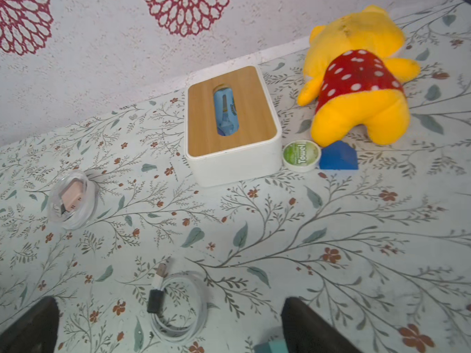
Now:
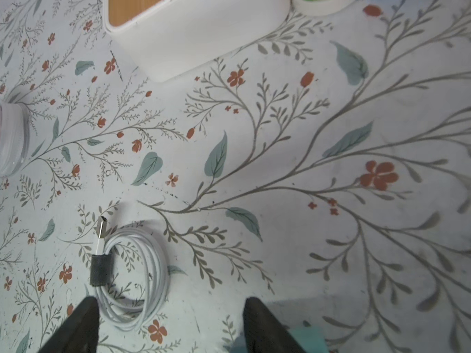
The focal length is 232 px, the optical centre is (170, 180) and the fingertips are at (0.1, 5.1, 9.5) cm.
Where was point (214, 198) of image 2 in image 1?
[239, 260]
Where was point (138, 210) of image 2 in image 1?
[184, 263]
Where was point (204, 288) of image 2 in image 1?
[232, 318]
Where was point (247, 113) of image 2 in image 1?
[259, 213]
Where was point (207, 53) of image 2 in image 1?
[237, 178]
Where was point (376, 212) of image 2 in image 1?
[332, 274]
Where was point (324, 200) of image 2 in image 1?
[304, 266]
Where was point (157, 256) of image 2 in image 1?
[200, 294]
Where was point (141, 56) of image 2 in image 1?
[200, 172]
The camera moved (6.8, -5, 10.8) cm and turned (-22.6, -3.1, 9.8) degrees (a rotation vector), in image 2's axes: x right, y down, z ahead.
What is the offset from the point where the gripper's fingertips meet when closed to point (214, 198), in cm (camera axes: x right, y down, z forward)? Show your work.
Match in image 1: (239, 260)
Lens distortion: small, but non-square pixels can throw off triangulation
Estimated depth ~ 16.6 cm
Right of the camera = (x - centre x) * depth / focal length = (214 - 170) * 16.6 / 232 = 3.1 cm
Down from the camera = (y - centre y) * depth / focal length = (198 - 180) * 16.6 / 232 = 1.3 cm
From the fingertips = (right, down, depth) - fingertips = (3.1, 1.3, 16.6) - (0.1, 5.1, 9.5) = (3.0, -3.8, 7.1) cm
Is that point where the fingertips would close? no
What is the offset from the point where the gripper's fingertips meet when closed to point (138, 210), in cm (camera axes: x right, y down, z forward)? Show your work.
Match in image 1: (184, 263)
Lens distortion: small
Without the rotation = (184, 263) rotated by (22.6, 3.1, -9.8) degrees = (201, 164)
Disparity in x = 201 - 138 = 63 px
Pixels from centre = 201 - 170 = 31 px
Depth = (focal length * move right - pixels from centre * move ahead) / disparity = (232 * 6.8 - 31 * 10.8) / 63 = (1577.6 - 334.8) / 63 = 1242.8 / 63 = 19.7 cm
Right of the camera ~ -2.8 cm
Down from the camera ~ 2.4 cm
From the fingertips = (right, down, depth) - fingertips = (-2.8, 2.4, 19.7) - (0.1, 5.1, 9.5) = (-2.9, -2.7, 10.2) cm
Is that point where the fingertips would close? no
